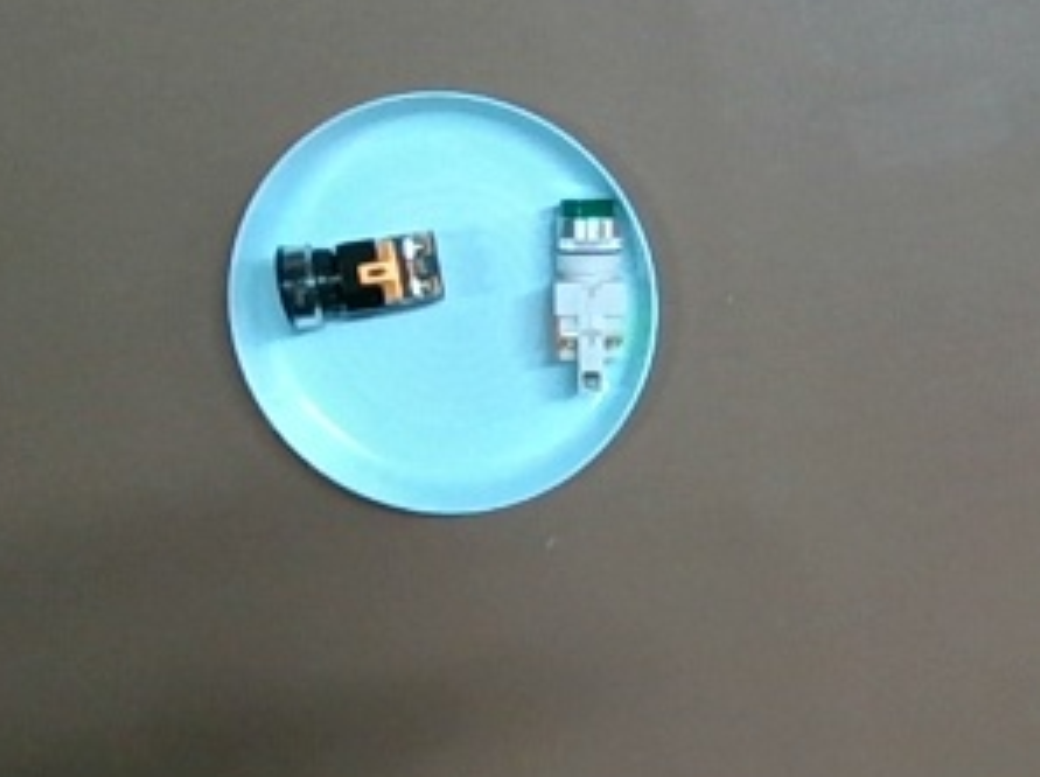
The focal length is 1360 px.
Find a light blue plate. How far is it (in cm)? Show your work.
Position in the image: (432, 411)
Edges: (290, 150), (595, 454)
Size in the image = √((595 − 290)² + (454 − 150)²) = 431 px
Actual size ≈ 18.6 cm
Distance = focal length × actual size / size in the image = 1360 × 18.6 / 431 = 58.7 cm
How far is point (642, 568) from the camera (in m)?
0.64
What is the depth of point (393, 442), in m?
0.62
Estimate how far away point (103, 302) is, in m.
0.60
